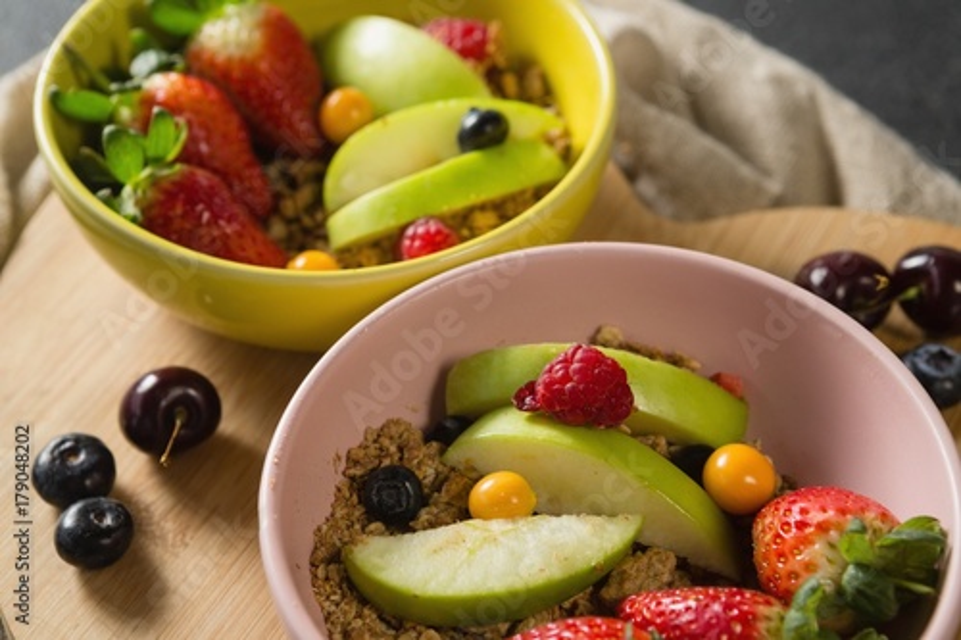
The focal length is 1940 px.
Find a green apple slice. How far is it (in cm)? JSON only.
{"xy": [646, 377], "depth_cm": 41.6}
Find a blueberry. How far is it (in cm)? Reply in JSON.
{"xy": [73, 469], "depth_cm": 43.0}
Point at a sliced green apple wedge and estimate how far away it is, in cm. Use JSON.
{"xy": [487, 566], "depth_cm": 38.7}
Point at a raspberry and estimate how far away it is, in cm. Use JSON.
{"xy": [579, 389], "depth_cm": 39.8}
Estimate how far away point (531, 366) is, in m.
0.42
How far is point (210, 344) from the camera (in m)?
0.47
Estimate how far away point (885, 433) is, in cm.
40.8
